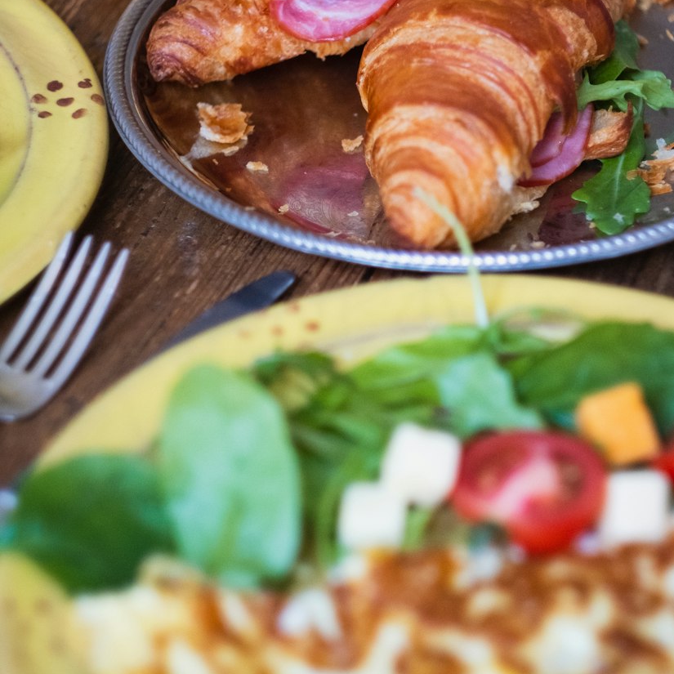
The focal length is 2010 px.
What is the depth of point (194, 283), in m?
0.642
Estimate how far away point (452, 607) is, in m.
0.516
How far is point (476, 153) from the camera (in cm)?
63.1
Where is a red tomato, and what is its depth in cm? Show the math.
Position in the image: (532, 487)
Edge pixels: (459, 475), (603, 497)
Size in the image = √((603 - 459)² + (497 - 475)²) = 146 px
True size ≈ 3.8 cm
Depth = focal length · true size / size in the image = 2010 · 3.8 / 146 = 52.3 cm
